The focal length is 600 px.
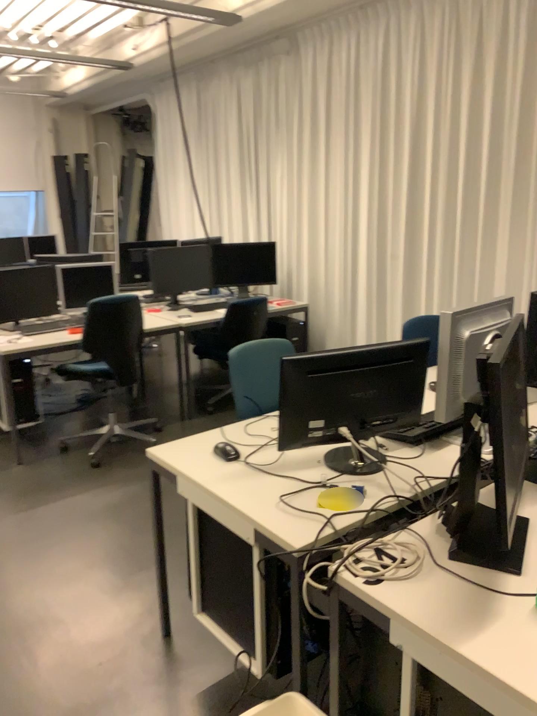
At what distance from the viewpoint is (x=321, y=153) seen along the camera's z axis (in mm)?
4723

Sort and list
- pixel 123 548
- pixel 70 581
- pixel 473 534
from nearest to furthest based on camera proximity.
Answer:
pixel 473 534, pixel 70 581, pixel 123 548

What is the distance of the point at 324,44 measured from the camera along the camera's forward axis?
14.9 feet

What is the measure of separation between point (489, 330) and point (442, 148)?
8.20 feet

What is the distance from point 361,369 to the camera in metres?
1.80

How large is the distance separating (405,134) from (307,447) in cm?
295

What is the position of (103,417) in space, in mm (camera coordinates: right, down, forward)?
(-1207, 491, 4410)

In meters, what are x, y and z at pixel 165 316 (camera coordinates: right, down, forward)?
(-0.75, -0.25, 4.37)

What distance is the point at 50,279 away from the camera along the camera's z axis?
180 inches

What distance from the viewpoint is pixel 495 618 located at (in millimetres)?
1170

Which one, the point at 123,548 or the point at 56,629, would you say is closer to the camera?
the point at 56,629

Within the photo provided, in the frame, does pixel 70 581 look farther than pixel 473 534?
Yes

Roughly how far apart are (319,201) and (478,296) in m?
1.61

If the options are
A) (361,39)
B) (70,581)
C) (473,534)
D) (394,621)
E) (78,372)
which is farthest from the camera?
(361,39)

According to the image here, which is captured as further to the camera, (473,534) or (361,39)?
(361,39)

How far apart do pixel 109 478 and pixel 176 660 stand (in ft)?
5.17

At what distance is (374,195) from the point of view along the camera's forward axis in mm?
4453

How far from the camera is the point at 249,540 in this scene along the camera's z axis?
1.56 m

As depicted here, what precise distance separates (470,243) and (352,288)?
3.74 ft

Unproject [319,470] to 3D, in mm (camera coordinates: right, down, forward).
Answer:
(159, 369, 1844)

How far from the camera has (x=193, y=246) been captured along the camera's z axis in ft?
16.4

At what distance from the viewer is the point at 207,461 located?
193 centimetres

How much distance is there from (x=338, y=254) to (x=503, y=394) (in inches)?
146
